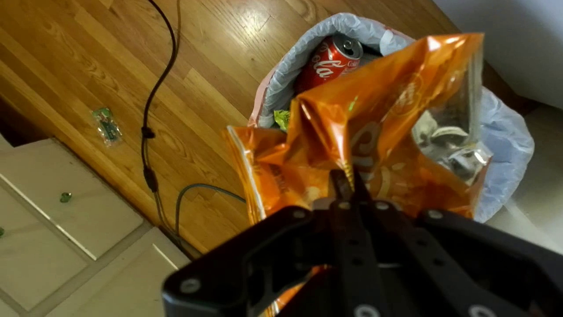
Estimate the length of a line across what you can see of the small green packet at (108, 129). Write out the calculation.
Actual size ≈ 13.3 cm
Edges: (98, 109), (115, 143)
Apparent size = √((115 - 98)² + (143 - 109)²) = 38 px
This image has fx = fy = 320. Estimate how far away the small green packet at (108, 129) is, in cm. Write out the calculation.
Depth = focal length · actual size / apparent size = 320 · 13.3 / 38 = 112.0 cm
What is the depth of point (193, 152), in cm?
113.7
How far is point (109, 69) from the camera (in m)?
1.11
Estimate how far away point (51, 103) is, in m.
1.21
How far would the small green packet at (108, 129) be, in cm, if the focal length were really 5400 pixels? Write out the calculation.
Depth = focal length · actual size / apparent size = 5400 · 13.3 / 38 = 1890.0 cm
